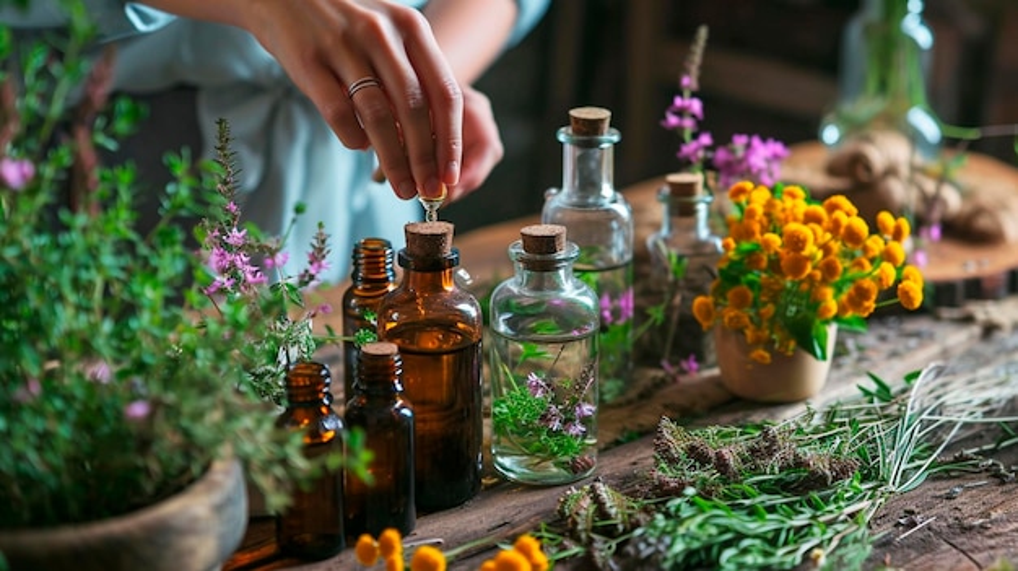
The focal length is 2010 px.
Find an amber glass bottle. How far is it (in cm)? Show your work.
Position in the image: (438, 365)
Edge pixels: (425, 222), (454, 505)
Span in pixels = √((454 − 425)² + (505 − 222)²) = 284 px
Real span ≈ 14.0 cm
Depth = focal length × real span ÷ span in pixels = 2010 × 14.0 ÷ 284 = 99.1 cm
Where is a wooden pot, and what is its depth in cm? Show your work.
Position in the image: (770, 374)
Edge pixels: (717, 361), (826, 378)
Span in pixels = √((826 − 717)² + (378 − 361)²) = 110 px
Real span ≈ 6.1 cm
Depth = focal length × real span ÷ span in pixels = 2010 × 6.1 ÷ 110 = 111.5 cm
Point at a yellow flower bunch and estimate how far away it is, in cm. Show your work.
Position in the image: (804, 269)
Edge pixels: (693, 301), (904, 254)
Span in pixels = √((904 − 693)² + (301 − 254)²) = 216 px
Real span ≈ 11.6 cm
Depth = focal length × real span ÷ span in pixels = 2010 × 11.6 ÷ 216 = 107.9 cm
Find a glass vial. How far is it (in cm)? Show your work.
Position in the image: (597, 235)
Edge pixels: (578, 108), (620, 394)
Span in pixels = √((620 − 578)² + (394 − 108)²) = 289 px
Real span ≈ 16.1 cm
Depth = focal length × real span ÷ span in pixels = 2010 × 16.1 ÷ 289 = 112.0 cm
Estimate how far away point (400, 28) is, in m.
1.023
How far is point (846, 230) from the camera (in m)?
1.059
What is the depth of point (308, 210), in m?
1.300
